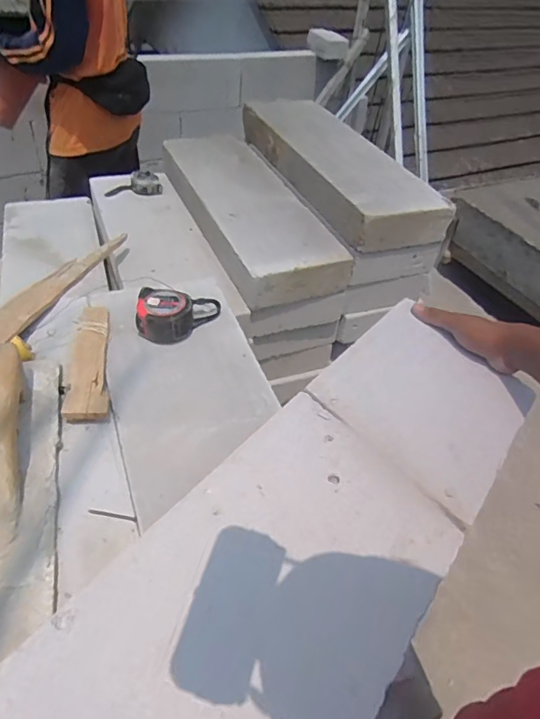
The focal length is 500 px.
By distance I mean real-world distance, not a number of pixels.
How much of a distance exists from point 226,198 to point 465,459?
2.476ft

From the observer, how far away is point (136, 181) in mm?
1223

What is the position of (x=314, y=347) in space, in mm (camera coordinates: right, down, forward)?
(97, -27, 1091)

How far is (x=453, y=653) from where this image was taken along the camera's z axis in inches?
52.93

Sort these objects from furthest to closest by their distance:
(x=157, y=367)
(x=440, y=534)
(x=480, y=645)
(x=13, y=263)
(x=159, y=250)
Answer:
(x=480, y=645) > (x=13, y=263) > (x=159, y=250) > (x=157, y=367) > (x=440, y=534)

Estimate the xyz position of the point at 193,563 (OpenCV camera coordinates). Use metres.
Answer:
(-0.055, 0.148, 0.362)

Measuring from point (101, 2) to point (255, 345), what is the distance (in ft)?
3.908

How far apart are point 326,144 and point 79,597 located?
40.64 inches

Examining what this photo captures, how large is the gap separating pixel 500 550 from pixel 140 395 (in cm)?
140.8

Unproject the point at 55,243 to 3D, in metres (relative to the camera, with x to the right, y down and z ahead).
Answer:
(-0.495, -0.268, 1.153)

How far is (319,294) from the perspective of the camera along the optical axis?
37.17 inches

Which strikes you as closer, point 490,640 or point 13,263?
point 13,263

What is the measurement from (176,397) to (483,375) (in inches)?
14.62

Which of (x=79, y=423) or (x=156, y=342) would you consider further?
(x=156, y=342)

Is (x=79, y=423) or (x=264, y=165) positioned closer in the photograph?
(x=79, y=423)

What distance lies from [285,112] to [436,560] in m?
1.109

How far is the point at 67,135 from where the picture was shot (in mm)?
1581

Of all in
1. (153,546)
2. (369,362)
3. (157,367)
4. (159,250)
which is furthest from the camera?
(159,250)

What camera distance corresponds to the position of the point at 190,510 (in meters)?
0.387

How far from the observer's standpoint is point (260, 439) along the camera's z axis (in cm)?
44.3

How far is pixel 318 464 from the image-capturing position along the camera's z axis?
44.8 centimetres

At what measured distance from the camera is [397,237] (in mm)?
944

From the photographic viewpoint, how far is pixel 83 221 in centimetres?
125.5
